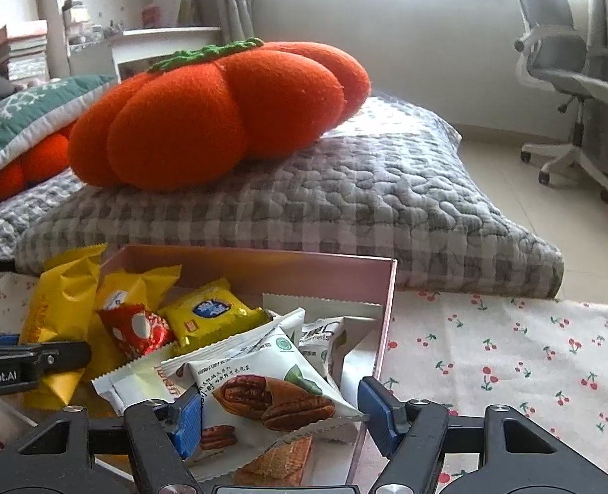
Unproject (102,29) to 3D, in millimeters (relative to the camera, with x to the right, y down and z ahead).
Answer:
(-908, -1063, 1328)

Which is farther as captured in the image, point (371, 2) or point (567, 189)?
point (371, 2)

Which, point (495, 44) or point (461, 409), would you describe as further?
point (495, 44)

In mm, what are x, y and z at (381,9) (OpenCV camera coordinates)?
(429, -1312, 1690)

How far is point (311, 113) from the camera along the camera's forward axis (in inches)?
13.09

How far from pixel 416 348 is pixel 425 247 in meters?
0.09

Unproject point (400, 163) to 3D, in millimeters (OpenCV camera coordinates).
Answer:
(97, -86, 359)

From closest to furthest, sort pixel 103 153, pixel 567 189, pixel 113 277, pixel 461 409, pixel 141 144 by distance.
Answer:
pixel 461 409
pixel 113 277
pixel 141 144
pixel 103 153
pixel 567 189

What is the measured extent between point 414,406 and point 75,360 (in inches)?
7.79

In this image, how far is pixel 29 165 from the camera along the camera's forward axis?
0.57m

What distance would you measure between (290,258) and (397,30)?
195.9cm

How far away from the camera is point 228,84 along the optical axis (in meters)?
0.32

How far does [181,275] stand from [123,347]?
0.342 ft

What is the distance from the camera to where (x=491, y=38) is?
1613 millimetres

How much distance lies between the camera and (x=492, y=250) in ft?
0.94

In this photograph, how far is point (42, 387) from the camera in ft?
0.55

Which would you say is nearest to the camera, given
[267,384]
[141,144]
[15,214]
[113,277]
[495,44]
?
[267,384]

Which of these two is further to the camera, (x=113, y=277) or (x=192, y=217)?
(x=192, y=217)

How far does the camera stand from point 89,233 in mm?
363

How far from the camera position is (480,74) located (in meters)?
1.74

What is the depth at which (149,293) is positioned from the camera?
26.6 centimetres

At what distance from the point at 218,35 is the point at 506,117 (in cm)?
165.4

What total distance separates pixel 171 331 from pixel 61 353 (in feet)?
0.27
